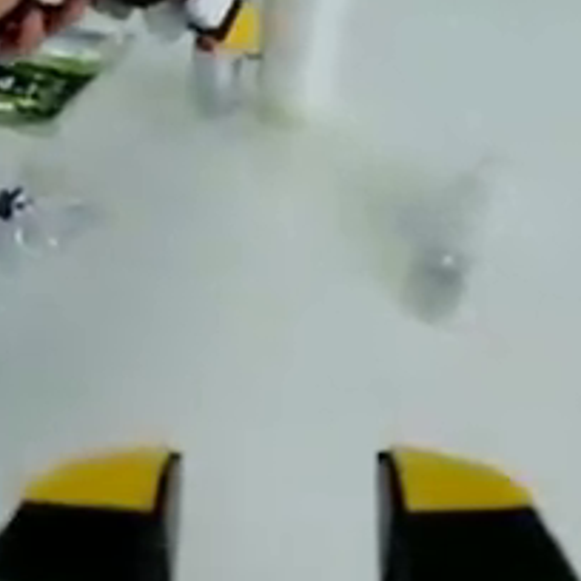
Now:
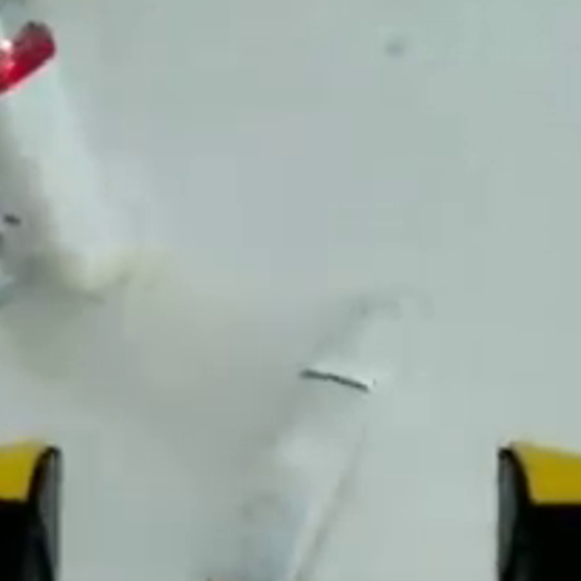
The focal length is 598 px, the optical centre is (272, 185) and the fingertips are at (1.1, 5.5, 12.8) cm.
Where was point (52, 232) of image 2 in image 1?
[303, 67]
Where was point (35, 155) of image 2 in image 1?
[318, 9]
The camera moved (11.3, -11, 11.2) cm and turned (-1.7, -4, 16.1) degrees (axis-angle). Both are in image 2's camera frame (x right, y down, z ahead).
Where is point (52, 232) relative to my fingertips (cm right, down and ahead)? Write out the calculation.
Match in image 1: (303, 67)
Lens distortion: small
With the camera's turn undone = (303, 67) rotated by (1.7, 4, -16.1) degrees = (308, 38)
Parallax in x = 308 - 52 = 256 px
Pixels from centre = 308 - 272 = 36 px
Depth = (focal length × move right - pixels from centre × move ahead) / parallax = (598 × 11.3 - 36 × 11.2) / 256 = (6757.4 - 403.2) / 256 = 6354.2 / 256 = 24.8 cm
Right of the camera ≈ -9.6 cm
Down from the camera ≈ 2.0 cm
Offset = (right, down, depth) - fingertips = (-9.6, 2.0, 24.8) - (1.1, 5.5, 12.8) = (-10.7, -3.5, 12.0) cm
Between the fingers? no
